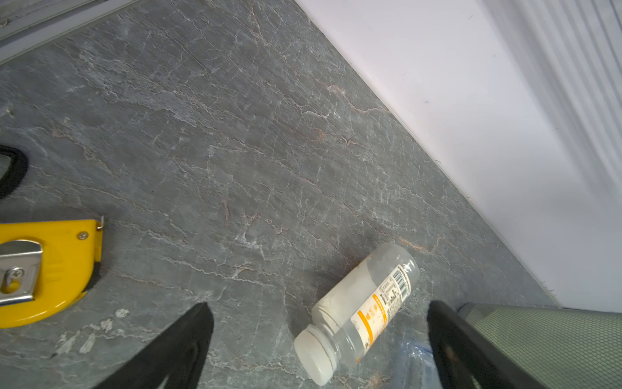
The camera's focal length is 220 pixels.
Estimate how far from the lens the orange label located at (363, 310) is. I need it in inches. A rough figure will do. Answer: 8in
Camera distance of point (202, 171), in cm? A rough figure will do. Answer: 21cm
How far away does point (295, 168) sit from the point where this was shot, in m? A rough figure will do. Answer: 0.26m
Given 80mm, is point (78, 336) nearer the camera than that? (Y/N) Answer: N
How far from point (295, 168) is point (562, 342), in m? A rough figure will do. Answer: 0.35m
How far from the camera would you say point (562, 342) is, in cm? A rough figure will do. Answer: 24cm
